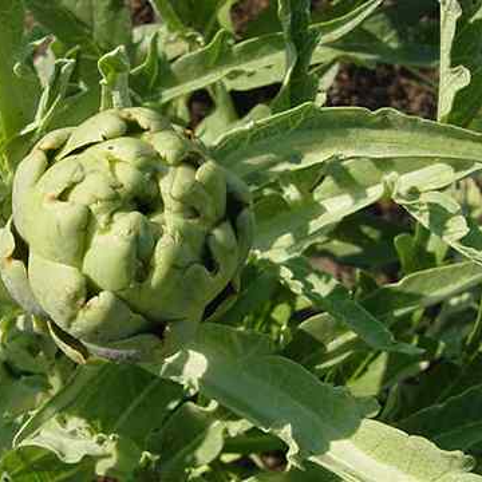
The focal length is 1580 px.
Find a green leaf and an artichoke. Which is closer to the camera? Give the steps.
Green leaf: pixel (339, 198), depth ≈ 71.6 cm
Artichoke: pixel (125, 236), depth ≈ 56.5 cm
Comparison: 56.5 < 71.6
Closer: artichoke
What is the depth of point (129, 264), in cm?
56.6
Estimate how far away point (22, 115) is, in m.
0.674
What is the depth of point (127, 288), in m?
0.571
